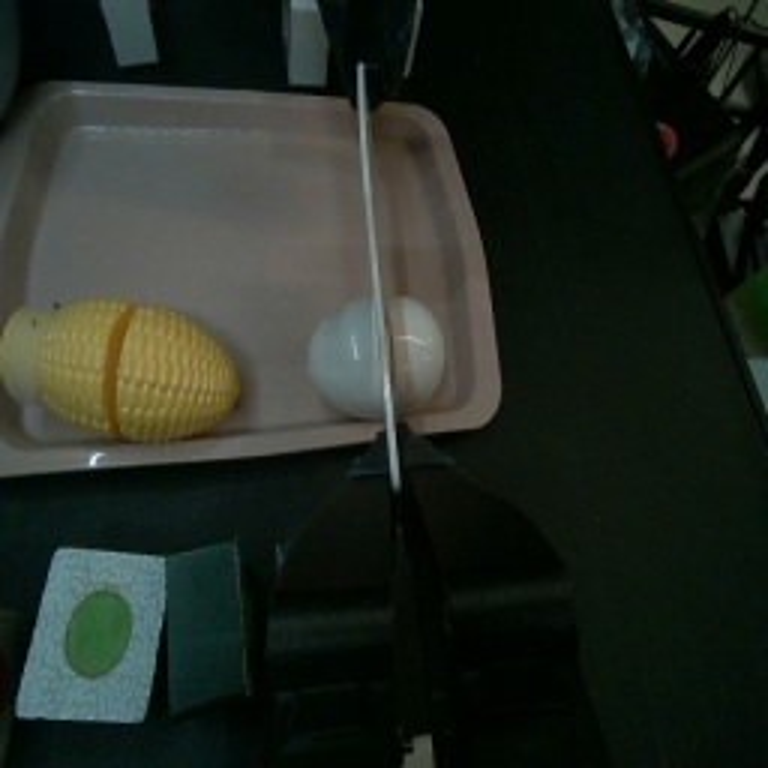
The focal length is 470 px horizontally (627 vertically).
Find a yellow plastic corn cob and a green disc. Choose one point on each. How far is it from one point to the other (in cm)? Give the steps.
Yellow plastic corn cob: at (124, 370), depth ≈ 13.9 cm
Green disc: at (127, 628), depth ≈ 12.2 cm
Offset in the image plane ≈ 5.2 cm
Depth offset = 13.9 − 12.2 = 1.7 cm
Straight-line distance = √(offset in the image plane² + depth offset²) = √(5.2² + 1.7²) = 5.5 cm
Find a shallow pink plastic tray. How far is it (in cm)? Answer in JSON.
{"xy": [271, 136], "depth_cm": 22.3}
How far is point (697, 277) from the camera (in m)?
0.26
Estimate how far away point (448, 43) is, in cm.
27.5
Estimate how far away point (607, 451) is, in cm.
20.9
